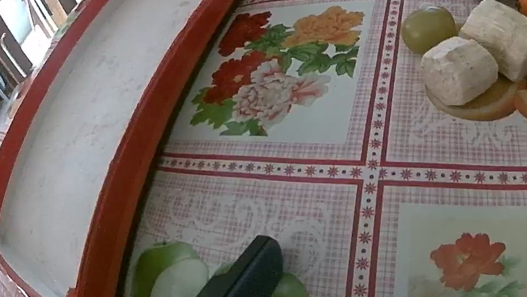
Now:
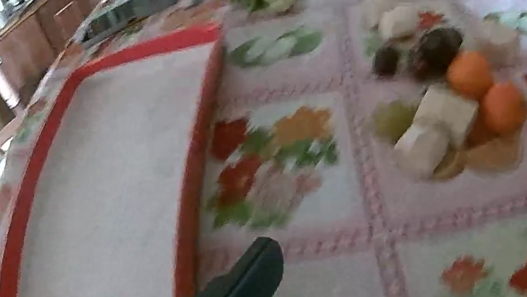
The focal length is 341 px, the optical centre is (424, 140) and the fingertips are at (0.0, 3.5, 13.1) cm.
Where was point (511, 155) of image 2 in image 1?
out of view
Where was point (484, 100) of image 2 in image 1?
out of view
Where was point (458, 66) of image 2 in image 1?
out of view
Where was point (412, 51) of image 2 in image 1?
out of view
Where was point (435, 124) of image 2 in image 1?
[484, 38]
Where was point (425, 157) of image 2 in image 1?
[460, 78]
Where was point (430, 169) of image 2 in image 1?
[464, 98]
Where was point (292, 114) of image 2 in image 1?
[319, 14]
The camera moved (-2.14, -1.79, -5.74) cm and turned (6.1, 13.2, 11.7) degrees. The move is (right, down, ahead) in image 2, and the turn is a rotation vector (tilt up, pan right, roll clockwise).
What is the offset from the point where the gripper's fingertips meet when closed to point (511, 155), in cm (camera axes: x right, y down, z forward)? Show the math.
Same point in image 1: out of view, so can't triangulate
Depth ≈ 21.7 cm
Right of the camera ≈ 5.7 cm
Down from the camera ≈ 0.9 cm
From the fingertips = (right, down, depth) - fingertips = (5.7, 0.9, 21.7) - (0.0, 3.5, 13.1) = (5.7, -2.6, 8.6) cm
If I closed now, would that point be between the fingertips? no
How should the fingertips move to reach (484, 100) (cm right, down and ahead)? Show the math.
Same point in image 1: out of view, so can't triangulate
Depth ≈ 21.7 cm
Right of the camera = (x - centre x) · depth / focal length = (484 - 424) · 21.7 / 341 = 3.8 cm
Down from the camera = (y - centre y) · depth / focal length = (100 - 140) · 21.7 / 341 = -2.5 cm
From the fingertips = (right, down, depth) - fingertips = (3.8, -2.5, 21.7) - (0.0, 3.5, 13.1) = (3.8, -6.0, 8.6) cm
If I closed now, would that point be between the fingertips? no
